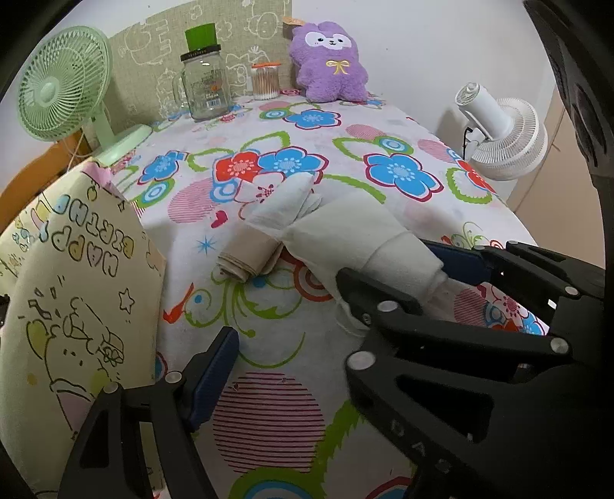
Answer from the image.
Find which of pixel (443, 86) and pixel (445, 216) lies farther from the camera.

pixel (443, 86)

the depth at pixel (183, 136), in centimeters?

30.0

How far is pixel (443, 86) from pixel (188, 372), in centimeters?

81.1

